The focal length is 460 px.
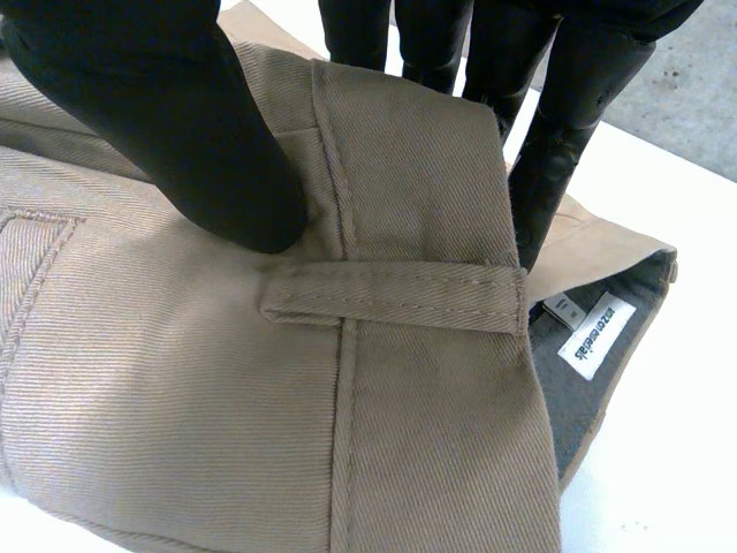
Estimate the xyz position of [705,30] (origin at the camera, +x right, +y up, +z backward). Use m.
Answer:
(0.378, 0.269, -0.499)

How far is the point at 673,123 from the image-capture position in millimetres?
548

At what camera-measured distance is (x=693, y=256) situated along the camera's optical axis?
423 mm

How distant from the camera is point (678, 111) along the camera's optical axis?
540 millimetres

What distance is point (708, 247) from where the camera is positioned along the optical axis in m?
0.439

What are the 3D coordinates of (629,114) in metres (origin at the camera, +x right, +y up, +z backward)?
(0.337, 0.201, -0.571)

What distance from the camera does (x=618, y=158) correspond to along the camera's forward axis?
0.526 m

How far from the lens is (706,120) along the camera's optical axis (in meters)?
0.528

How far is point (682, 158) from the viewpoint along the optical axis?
0.555 m

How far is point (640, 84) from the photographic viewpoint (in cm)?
55.2

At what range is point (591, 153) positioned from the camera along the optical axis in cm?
52.2

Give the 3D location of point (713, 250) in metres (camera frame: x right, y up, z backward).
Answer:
(0.338, 0.021, -0.435)
